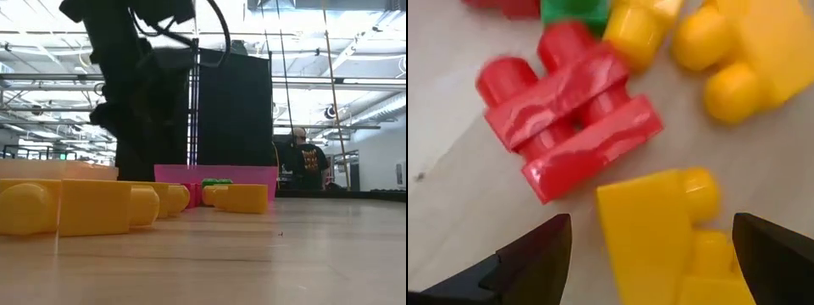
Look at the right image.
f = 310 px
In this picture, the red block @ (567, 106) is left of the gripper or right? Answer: Left.
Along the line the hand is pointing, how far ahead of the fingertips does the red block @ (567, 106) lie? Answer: 3.4 cm.
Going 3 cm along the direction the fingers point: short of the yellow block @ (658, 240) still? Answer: No.
